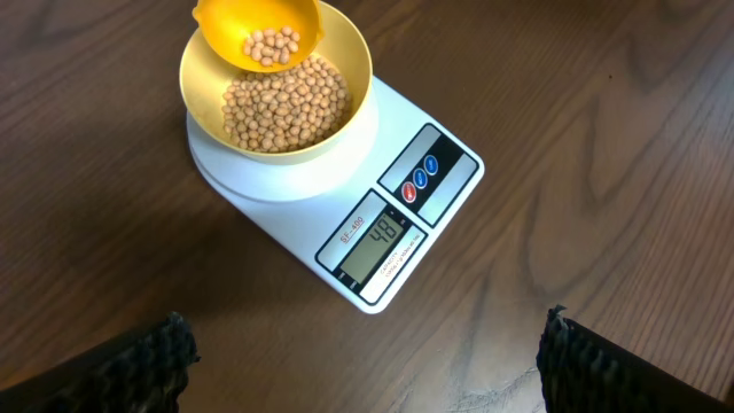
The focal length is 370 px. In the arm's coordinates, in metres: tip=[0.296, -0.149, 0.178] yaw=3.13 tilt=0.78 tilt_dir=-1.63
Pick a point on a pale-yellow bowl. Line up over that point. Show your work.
Pale-yellow bowl: at (208, 73)
Going straight down, the gripper lands at: (355, 335)
Error right in the picture ~ -0.105 m
Error up in the picture ~ 0.166 m
Picture right, in the arm's axes = (cos(yaw), sin(yaw)) = (cos(3.13), sin(3.13)) = (-1.000, 0.012)
Picture up, in the arm's axes = (-sin(yaw), cos(yaw)) = (-0.012, -1.000)
Move = error right * picture right + error up * picture up = -0.105 * (-1.000, 0.012) + 0.166 * (-0.012, -1.000) = (0.103, -0.167) m
Goal = tip + move = (0.296, -0.149) + (0.103, -0.167) = (0.399, -0.316) m
Distance to move = sqrt(0.103**2 + (-0.167)**2) = 0.196 m
Lined up before the move (within 0.02 m)? 0.196 >= 0.02, so no
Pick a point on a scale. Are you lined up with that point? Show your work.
Scale: at (358, 207)
Going straight down, the gripper lands at: (355, 335)
Error right in the picture ~ -0.001 m
Error up in the picture ~ 0.090 m
Picture right, in the arm's axes = (cos(yaw), sin(yaw)) = (cos(3.13), sin(3.13)) = (-1.000, 0.012)
Picture up, in the arm's axes = (-sin(yaw), cos(yaw)) = (-0.012, -1.000)
Move = error right * picture right + error up * picture up = -0.001 * (-1.000, 0.012) + 0.090 * (-0.012, -1.000) = (0.000, -0.090) m
Goal = tip + move = (0.296, -0.149) + (0.000, -0.090) = (0.296, -0.239) m
Distance to move = sqrt(0.000**2 + (-0.090)**2) = 0.090 m
Lined up (within 0.02 m)? 0.090 >= 0.02, so no
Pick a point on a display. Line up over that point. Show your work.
Display: at (383, 234)
Going straight down, the gripper lands at: (355, 335)
Error right in the picture ~ 0.018 m
Error up in the picture ~ 0.070 m
Picture right, in the arm's axes = (cos(yaw), sin(yaw)) = (cos(3.13), sin(3.13)) = (-1.000, 0.012)
Picture up, in the arm's axes = (-sin(yaw), cos(yaw)) = (-0.012, -1.000)
Move = error right * picture right + error up * picture up = 0.018 * (-1.000, 0.012) + 0.070 * (-0.012, -1.000) = (-0.019, -0.070) m
Goal = tip + move = (0.296, -0.149) + (-0.019, -0.070) = (0.277, -0.219) m
Distance to move = sqrt((-0.019)**2 + (-0.070)**2) = 0.073 m
Lined up before the move (within 0.02 m)? 0.073 >= 0.02, so no
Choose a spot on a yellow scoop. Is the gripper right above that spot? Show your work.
Yellow scoop: at (227, 17)
Going straight down, the gripper lands at: (355, 335)
Error right in the picture ~ -0.090 m
Error up in the picture ~ 0.197 m
Picture right, in the arm's axes = (cos(yaw), sin(yaw)) = (cos(3.13), sin(3.13)) = (-1.000, 0.012)
Picture up, in the arm's axes = (-sin(yaw), cos(yaw)) = (-0.012, -1.000)
Move = error right * picture right + error up * picture up = -0.090 * (-1.000, 0.012) + 0.197 * (-0.012, -1.000) = (0.088, -0.198) m
Goal = tip + move = (0.296, -0.149) + (0.088, -0.198) = (0.384, -0.347) m
Distance to move = sqrt(0.088**2 + (-0.198)**2) = 0.217 m
Lined up (within 0.02 m)? 0.217 >= 0.02, so no
